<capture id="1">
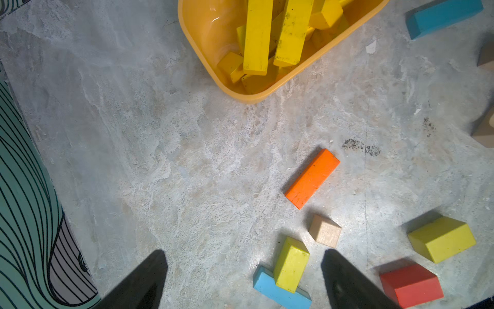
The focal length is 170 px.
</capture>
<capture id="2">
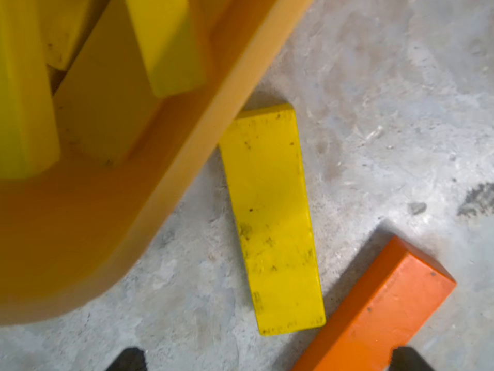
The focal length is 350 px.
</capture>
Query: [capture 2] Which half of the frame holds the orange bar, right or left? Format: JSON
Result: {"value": "right"}
